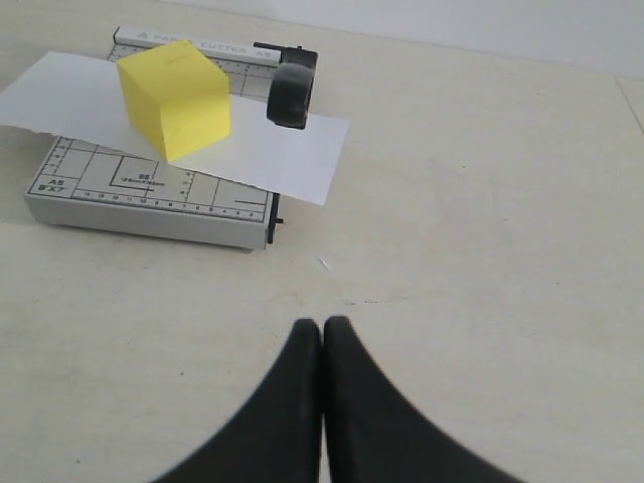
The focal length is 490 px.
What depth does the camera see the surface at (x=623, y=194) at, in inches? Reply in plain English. The distance from the camera to the surface at (x=623, y=194) is 20 inches.
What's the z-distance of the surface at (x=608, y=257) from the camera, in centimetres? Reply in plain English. The distance from the camera to the surface at (x=608, y=257) is 45 centimetres.
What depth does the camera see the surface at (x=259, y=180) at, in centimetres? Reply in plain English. Looking through the camera, the surface at (x=259, y=180) is about 40 centimetres away.
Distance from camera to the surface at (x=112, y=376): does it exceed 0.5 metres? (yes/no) no
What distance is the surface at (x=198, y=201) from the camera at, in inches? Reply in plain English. Seen from the camera, the surface at (x=198, y=201) lies at a depth of 15 inches.
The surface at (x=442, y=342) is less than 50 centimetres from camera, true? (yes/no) yes
